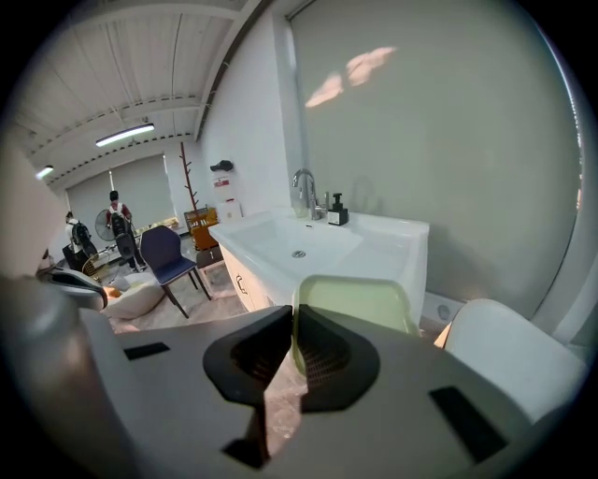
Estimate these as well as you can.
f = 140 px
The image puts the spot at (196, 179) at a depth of 3497 millimetres.
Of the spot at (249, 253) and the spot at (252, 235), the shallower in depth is the spot at (249, 253).
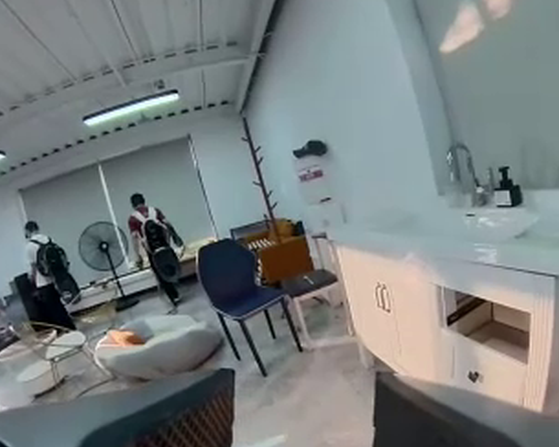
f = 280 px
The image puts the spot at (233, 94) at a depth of 4505 millimetres.
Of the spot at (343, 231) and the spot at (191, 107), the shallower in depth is the spot at (343, 231).
